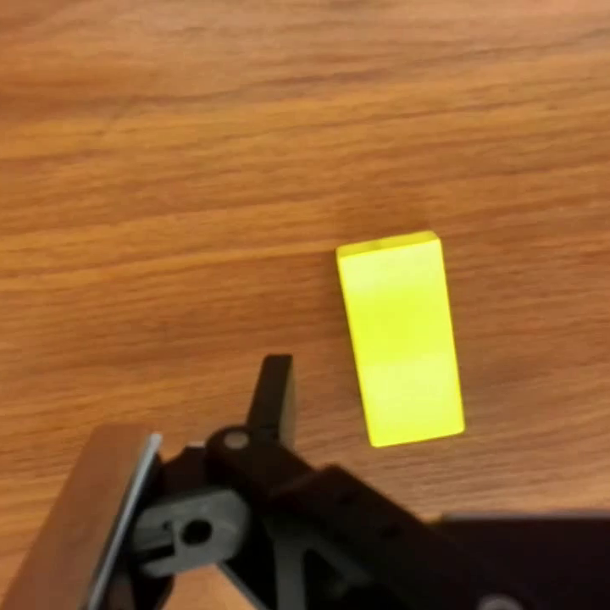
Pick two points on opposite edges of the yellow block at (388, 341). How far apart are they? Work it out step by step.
Real span ≈ 2.7 cm
Opposite edges: (353, 347), (451, 331)
Apparent span = √((451 − 353)² + (347 − 331)²) = 99 px
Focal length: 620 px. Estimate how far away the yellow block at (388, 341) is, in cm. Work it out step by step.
Distance from the camera = focal length × real span ÷ apparent span = 620 × 2.7 ÷ 99 = 16.9 cm
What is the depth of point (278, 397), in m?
0.13
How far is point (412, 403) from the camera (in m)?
0.17
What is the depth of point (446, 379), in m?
0.17
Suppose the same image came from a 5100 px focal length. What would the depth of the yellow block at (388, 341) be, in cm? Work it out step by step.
Distance from the camera = focal length × real span ÷ apparent span = 5100 × 2.7 ÷ 99 = 139.1 cm
